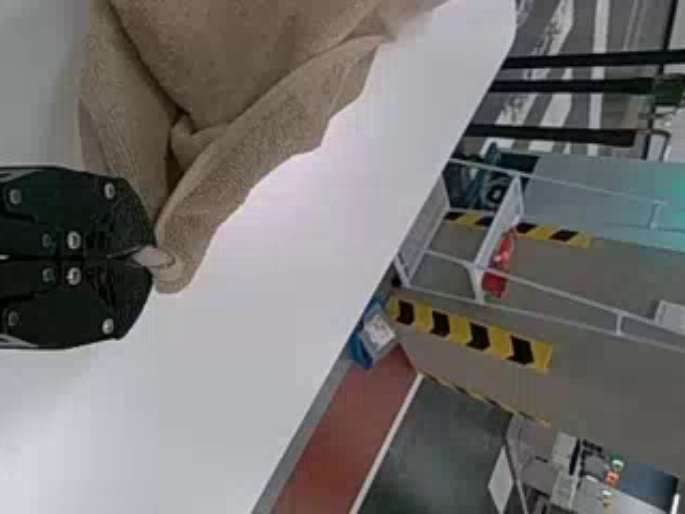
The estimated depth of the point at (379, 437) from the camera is 2.76m.
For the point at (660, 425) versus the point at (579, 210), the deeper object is the point at (579, 210).
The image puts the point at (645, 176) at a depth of 2.40m.
